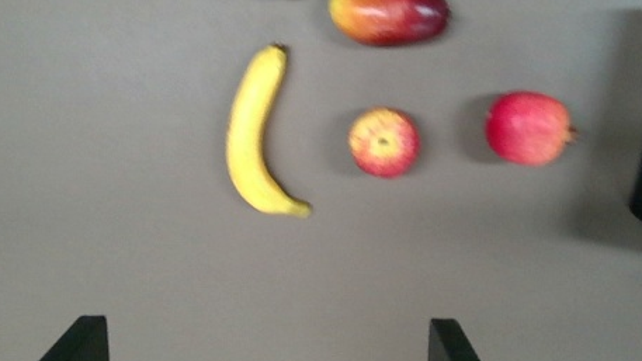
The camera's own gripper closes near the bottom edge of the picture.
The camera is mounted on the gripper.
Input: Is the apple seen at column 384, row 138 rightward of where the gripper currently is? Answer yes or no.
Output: yes
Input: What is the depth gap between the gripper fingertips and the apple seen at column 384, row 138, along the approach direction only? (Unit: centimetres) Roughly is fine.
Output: 38 cm from the fingertips.
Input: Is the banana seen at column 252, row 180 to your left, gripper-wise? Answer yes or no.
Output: yes
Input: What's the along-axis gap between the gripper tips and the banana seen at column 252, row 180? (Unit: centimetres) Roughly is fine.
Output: Looks like 43 cm.
